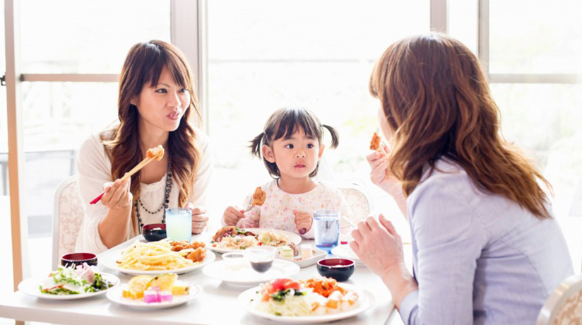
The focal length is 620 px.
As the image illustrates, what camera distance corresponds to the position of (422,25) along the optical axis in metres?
2.97

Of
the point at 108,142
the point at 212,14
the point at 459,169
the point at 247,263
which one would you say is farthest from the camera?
the point at 212,14

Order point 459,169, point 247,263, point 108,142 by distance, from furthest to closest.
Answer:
point 108,142 > point 247,263 > point 459,169

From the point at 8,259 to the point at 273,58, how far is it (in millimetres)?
1793

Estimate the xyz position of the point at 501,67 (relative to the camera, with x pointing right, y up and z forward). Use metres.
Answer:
(0.89, 0.40, 2.64)

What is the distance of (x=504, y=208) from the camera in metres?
1.27

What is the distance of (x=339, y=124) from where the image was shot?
3639mm

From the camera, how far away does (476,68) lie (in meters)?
1.40

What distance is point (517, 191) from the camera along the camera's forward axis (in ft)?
4.26

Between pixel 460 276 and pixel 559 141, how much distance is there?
1632 mm

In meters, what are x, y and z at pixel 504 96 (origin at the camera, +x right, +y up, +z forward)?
(0.91, 0.28, 2.65)

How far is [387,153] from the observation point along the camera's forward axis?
2.07 m

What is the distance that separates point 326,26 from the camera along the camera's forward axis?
3.26 metres

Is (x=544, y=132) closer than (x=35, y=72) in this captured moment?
Yes

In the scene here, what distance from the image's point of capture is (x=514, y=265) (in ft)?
4.17

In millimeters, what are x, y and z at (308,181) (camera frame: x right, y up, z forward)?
(67, -75, 2422)

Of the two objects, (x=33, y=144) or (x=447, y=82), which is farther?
(x=33, y=144)

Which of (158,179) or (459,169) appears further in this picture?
(158,179)

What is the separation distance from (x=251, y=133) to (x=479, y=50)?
4.41ft

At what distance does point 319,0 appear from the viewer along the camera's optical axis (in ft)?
10.3

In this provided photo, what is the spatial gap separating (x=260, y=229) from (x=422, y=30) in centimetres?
130

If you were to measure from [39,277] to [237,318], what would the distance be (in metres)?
0.57

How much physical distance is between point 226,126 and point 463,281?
7.35 feet
